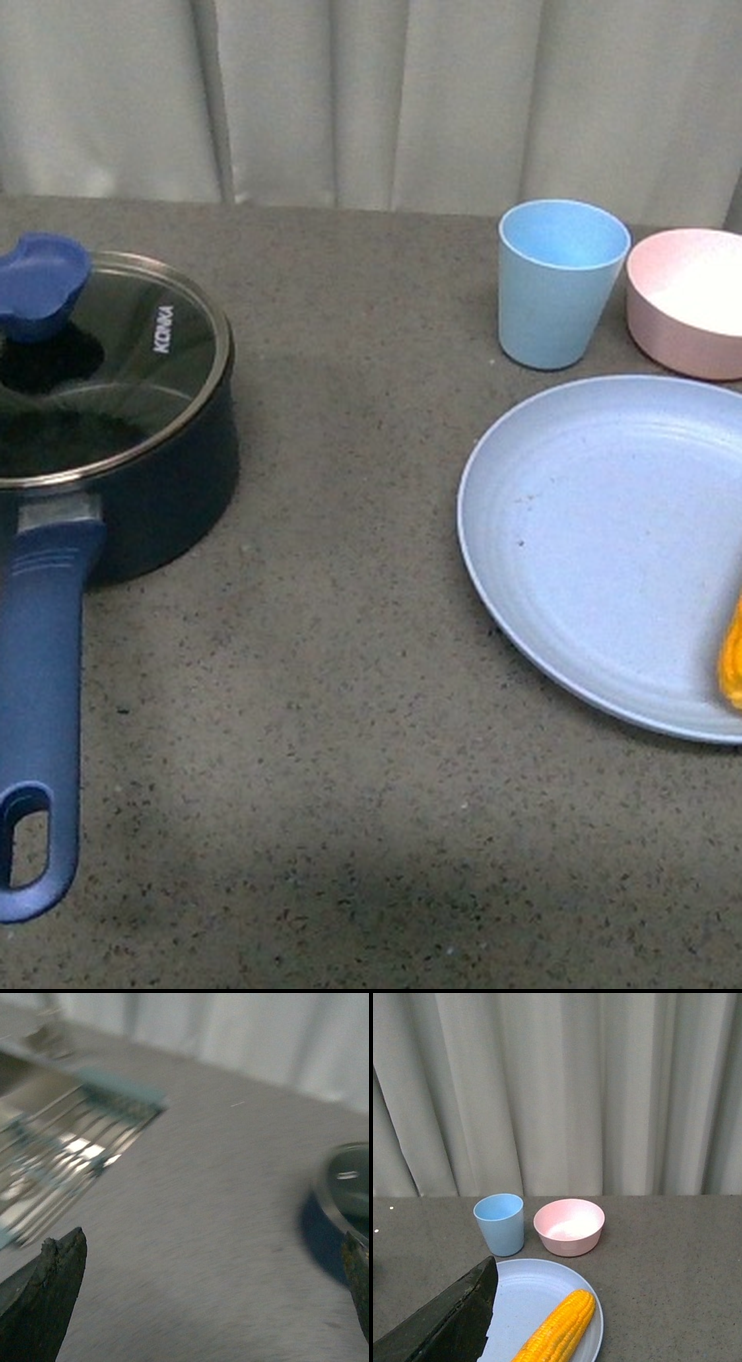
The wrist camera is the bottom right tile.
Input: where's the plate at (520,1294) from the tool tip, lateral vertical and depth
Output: Should be 119 mm left, 287 mm down and 248 mm forward.
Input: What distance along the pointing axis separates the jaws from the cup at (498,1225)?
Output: It's 330 mm.
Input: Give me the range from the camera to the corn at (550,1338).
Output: Estimated at 348 mm.
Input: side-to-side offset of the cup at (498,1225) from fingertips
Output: Around 162 mm left.
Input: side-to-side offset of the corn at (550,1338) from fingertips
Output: Close to 59 mm left.
